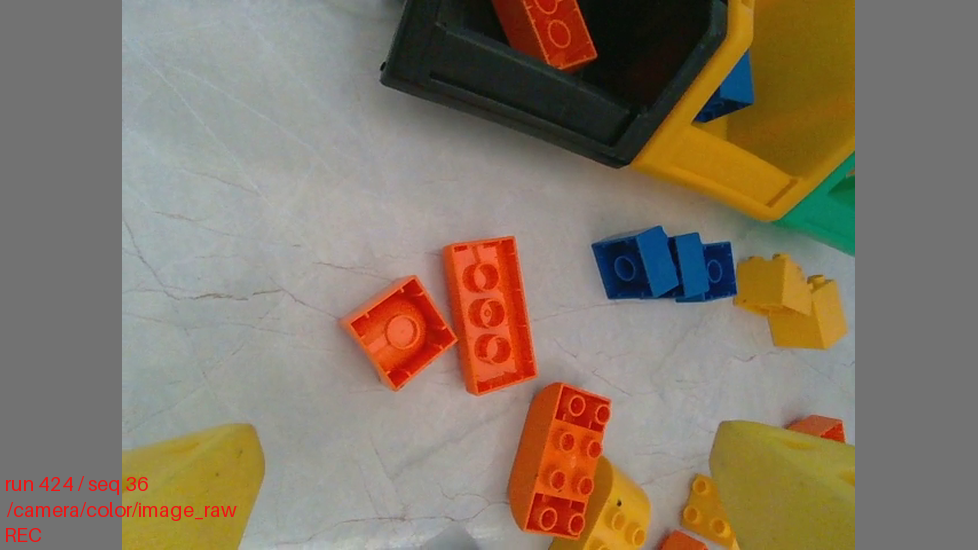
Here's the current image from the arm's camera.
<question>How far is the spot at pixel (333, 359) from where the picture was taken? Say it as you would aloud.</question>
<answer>seven inches</answer>
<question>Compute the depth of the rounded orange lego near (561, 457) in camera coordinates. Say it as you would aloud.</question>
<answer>eight inches</answer>
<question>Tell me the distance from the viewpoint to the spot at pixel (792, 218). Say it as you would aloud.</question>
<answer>ten inches</answer>
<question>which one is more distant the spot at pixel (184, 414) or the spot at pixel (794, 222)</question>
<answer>the spot at pixel (794, 222)</answer>
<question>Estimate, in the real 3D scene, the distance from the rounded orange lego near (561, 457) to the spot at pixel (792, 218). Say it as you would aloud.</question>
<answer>eight inches</answer>
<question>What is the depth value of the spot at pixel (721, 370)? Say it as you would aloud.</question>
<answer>eleven inches</answer>
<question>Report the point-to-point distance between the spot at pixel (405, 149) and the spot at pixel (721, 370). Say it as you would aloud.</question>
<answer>nine inches</answer>
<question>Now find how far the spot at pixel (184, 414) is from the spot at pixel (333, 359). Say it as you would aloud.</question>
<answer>two inches</answer>
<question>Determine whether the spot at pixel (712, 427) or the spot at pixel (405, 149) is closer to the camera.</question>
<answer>the spot at pixel (405, 149)</answer>
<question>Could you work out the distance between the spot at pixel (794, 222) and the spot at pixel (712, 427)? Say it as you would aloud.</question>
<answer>five inches</answer>
